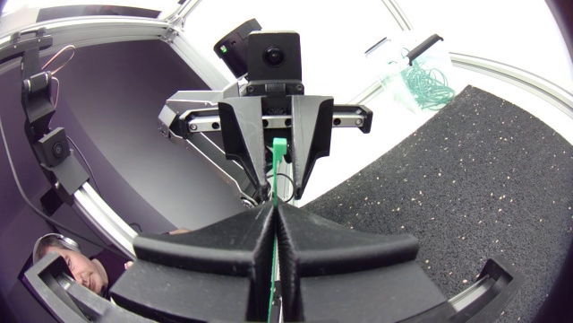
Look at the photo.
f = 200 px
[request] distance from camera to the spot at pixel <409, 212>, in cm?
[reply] I'd estimate 28.1 centimeters.
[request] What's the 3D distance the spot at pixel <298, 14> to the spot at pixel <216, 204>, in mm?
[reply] approx 1436 millimeters
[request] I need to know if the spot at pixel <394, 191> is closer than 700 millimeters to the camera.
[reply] yes
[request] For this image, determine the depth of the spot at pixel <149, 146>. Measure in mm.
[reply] About 1317 millimeters from the camera.
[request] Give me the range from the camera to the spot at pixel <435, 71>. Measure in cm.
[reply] The camera is 33.4 centimeters from the spot at pixel <435, 71>.
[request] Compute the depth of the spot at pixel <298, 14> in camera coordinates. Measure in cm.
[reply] I'd say 64.9 centimeters.
